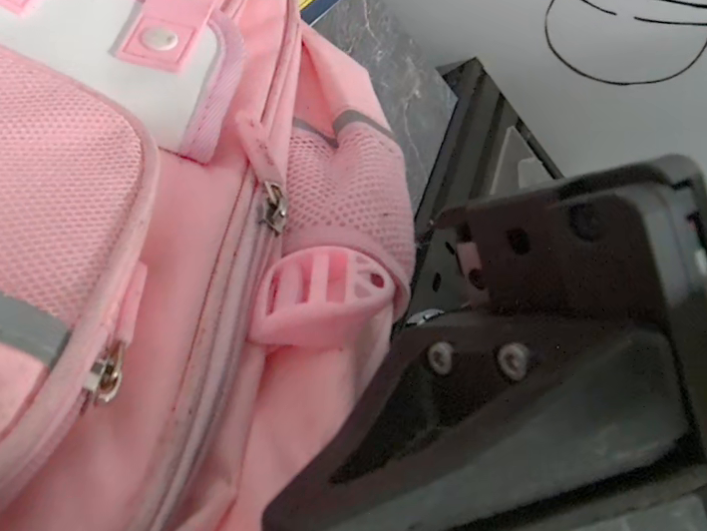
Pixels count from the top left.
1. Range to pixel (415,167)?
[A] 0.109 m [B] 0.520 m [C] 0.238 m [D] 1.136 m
[B]
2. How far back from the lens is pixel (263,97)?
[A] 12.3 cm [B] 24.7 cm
[B]
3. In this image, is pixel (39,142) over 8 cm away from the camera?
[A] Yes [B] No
[A]
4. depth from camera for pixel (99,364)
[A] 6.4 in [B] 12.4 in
[A]
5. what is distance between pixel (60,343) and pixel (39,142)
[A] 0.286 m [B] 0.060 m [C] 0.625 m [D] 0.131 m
[B]
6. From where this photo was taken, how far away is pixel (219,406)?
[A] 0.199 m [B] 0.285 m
[A]
